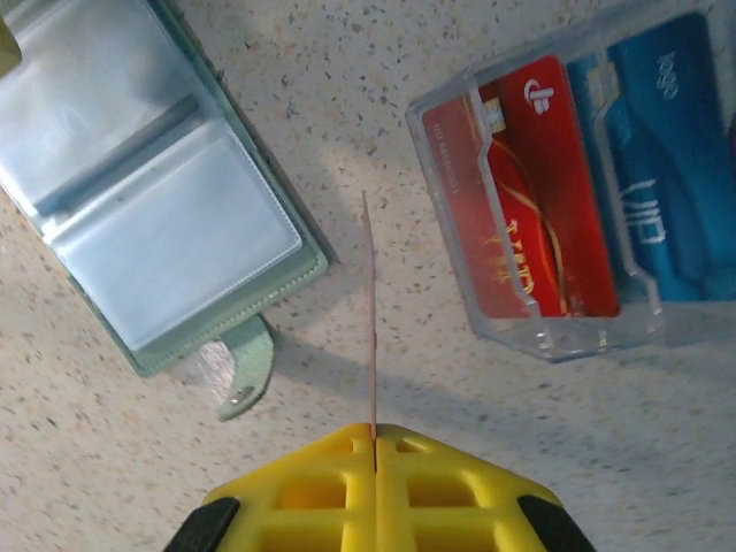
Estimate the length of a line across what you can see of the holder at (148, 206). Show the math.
Actual size ~ 9.9 cm
Edges: (53, 251), (244, 125)
Size in the image = sqrt((244 - 53)**2 + (251 - 125)**2) = 229 px
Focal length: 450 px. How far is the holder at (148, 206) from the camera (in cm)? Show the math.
Distance = focal length * actual size / size in the image = 450 * 9.9 / 229 = 19.5 cm
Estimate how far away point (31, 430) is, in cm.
22.2
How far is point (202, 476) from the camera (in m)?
0.22
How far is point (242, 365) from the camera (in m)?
0.20
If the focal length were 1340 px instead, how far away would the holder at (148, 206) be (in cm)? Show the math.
Distance = focal length * actual size / size in the image = 1340 * 9.9 / 229 = 57.9 cm
